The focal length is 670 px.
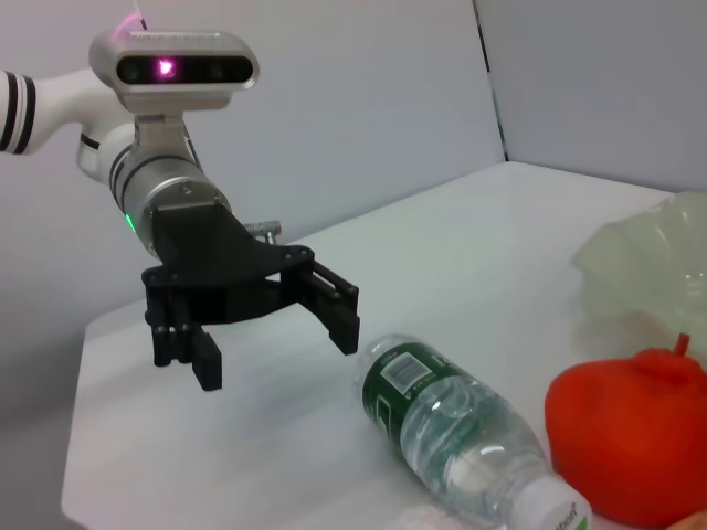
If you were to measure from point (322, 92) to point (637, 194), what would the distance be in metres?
0.40

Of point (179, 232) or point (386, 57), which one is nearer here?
point (179, 232)

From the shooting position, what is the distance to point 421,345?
408 millimetres

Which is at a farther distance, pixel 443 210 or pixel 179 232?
pixel 443 210

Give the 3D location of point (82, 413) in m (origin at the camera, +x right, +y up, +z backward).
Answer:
(-0.241, -0.127, -0.585)

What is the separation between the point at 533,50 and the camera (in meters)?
0.81

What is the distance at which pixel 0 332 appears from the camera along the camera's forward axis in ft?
2.59

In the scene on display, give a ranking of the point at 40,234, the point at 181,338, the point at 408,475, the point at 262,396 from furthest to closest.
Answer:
the point at 40,234 → the point at 262,396 → the point at 408,475 → the point at 181,338

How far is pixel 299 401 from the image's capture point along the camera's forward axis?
501 millimetres

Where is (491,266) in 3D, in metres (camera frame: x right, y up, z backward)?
(0.123, 0.000, -0.631)

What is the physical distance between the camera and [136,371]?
2.089 feet

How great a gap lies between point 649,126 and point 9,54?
675 mm

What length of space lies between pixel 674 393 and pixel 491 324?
8.80 inches

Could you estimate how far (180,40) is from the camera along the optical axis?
34.9 cm

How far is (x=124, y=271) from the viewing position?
2.706 feet

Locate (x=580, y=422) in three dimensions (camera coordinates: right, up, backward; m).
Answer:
(0.104, -0.074, -0.319)

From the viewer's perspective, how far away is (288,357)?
574 mm

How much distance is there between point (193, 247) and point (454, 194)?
1.947 ft

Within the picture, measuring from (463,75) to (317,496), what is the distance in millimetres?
671

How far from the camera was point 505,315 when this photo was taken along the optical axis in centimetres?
53.4

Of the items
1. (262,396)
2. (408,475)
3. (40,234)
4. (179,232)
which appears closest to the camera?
(179,232)

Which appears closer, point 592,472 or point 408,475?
point 592,472

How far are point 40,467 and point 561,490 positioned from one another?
2.494 ft
